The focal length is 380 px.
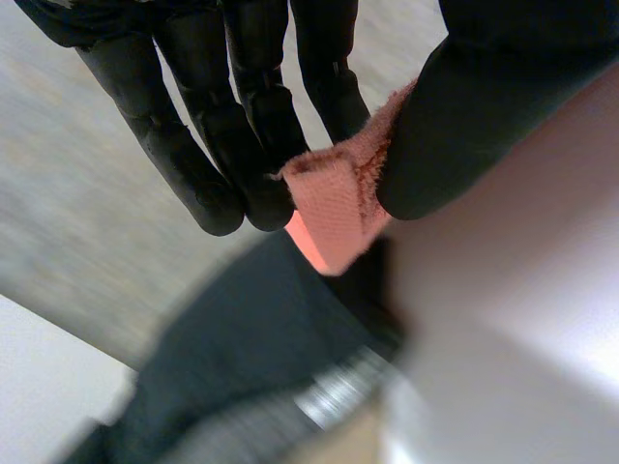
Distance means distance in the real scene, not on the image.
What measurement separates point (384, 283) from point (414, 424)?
131 millimetres

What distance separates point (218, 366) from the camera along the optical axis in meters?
0.268

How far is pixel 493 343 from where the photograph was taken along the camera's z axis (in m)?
0.241

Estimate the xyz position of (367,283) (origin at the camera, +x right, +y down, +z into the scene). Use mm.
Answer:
(50, 43, 338)

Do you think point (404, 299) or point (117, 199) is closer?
point (404, 299)

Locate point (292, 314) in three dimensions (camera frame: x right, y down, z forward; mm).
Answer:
(-15, 66, 315)

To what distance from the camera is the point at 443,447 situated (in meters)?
0.219

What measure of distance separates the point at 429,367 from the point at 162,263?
461 millimetres

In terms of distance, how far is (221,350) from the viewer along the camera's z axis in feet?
0.919

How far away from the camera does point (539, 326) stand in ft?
0.755

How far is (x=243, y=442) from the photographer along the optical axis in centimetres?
22.9

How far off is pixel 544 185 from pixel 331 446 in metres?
0.252

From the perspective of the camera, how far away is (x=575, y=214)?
264 millimetres

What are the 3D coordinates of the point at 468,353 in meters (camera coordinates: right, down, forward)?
(0.104, 0.078, 0.248)

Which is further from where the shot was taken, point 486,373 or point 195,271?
point 195,271

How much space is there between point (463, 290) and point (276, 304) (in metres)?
0.150

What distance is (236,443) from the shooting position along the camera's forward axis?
227mm

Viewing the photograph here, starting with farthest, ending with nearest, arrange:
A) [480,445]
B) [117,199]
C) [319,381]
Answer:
[117,199] > [319,381] > [480,445]

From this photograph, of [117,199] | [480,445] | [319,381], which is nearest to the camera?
[480,445]

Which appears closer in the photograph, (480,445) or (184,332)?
(480,445)

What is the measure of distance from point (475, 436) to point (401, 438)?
1.80 inches

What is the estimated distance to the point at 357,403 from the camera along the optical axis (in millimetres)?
264

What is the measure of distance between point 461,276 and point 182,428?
0.736 ft
